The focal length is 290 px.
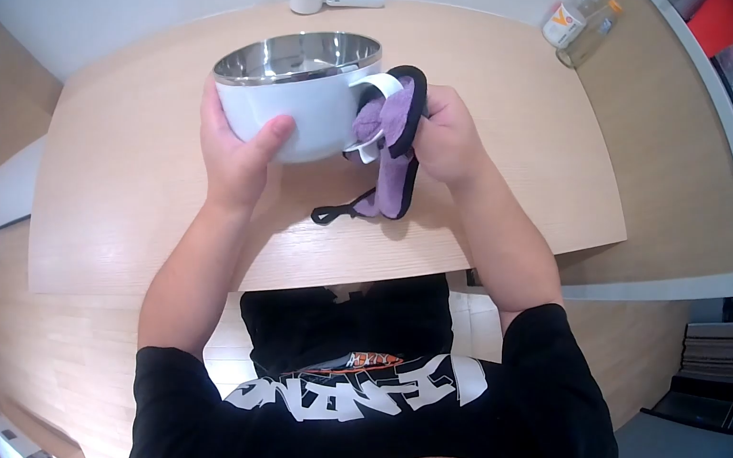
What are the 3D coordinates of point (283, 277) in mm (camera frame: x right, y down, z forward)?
(-96, 56, 328)

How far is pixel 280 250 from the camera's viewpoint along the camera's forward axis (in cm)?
33.3

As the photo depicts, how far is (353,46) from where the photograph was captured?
0.246 m

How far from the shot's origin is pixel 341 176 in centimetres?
37.0

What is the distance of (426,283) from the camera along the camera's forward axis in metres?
0.697

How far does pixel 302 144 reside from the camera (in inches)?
9.26

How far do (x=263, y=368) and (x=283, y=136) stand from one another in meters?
0.504

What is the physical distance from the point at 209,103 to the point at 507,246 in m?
0.319

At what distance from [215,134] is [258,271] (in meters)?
0.168

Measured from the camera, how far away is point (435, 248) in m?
0.357

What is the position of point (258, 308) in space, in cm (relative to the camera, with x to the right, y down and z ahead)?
(-23.3, 17.1, 59.0)

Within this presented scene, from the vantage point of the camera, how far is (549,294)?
29.5cm

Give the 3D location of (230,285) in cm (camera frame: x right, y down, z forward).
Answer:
(-15.3, 6.4, 30.2)

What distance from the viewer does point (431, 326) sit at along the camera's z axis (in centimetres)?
59.5

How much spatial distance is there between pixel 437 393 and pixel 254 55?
37.2 cm

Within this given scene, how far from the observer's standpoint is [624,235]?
0.397 m

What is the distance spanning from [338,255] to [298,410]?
17.9 centimetres
